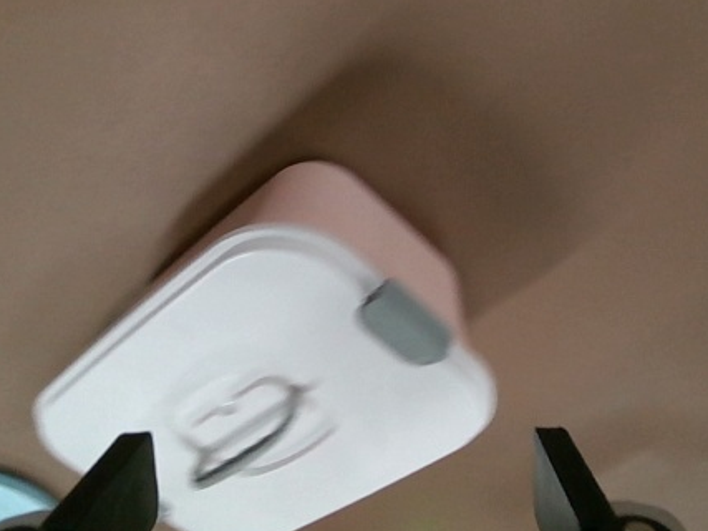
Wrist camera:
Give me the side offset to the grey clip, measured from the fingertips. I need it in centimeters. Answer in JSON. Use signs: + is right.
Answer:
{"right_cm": 2.4}
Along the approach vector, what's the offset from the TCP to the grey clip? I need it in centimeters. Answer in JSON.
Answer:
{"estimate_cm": 23.1}
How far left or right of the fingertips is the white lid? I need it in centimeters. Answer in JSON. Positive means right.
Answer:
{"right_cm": -7.2}
